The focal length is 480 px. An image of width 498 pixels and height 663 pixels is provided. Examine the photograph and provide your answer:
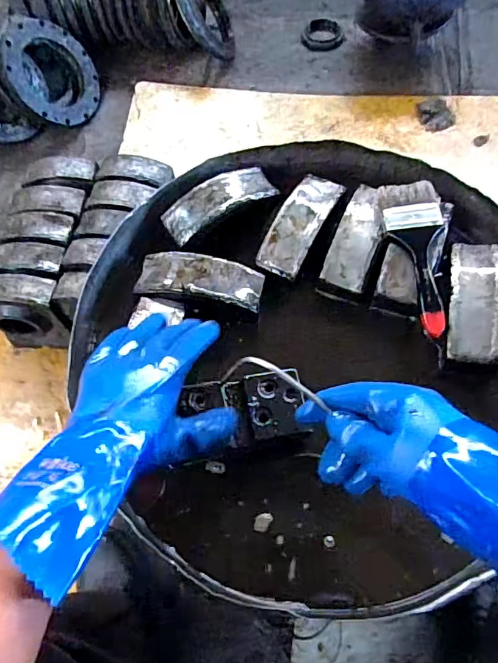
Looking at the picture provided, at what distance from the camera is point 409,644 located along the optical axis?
0.721m

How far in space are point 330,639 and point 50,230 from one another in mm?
866

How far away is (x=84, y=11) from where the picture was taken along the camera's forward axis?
4.129 ft

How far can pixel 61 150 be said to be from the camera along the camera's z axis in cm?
125.0

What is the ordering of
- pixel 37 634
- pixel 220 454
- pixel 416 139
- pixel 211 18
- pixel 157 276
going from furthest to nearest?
pixel 211 18, pixel 416 139, pixel 157 276, pixel 220 454, pixel 37 634

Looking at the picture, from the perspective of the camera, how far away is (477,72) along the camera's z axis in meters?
1.309

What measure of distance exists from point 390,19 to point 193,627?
1376mm

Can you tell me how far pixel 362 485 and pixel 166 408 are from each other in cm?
18.0

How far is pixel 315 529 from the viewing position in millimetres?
509

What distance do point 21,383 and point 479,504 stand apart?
0.928 metres

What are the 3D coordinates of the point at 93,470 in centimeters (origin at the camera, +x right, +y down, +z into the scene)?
(-10.8, 9.7, 33.3)

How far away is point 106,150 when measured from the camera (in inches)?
48.66

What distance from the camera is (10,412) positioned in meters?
0.963

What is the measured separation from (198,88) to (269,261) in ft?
3.083

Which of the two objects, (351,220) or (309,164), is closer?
(351,220)

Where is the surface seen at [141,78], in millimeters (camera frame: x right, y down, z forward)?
(-302, -716, 1347)

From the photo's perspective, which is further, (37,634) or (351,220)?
(351,220)

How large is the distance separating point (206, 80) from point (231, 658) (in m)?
1.363

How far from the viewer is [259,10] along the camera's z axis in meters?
1.423

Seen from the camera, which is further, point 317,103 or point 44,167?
point 317,103

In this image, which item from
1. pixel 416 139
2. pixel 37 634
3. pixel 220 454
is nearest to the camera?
pixel 37 634

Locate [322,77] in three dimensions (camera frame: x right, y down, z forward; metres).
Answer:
(0.203, -0.702, 1.318)

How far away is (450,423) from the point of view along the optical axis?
33.5 centimetres
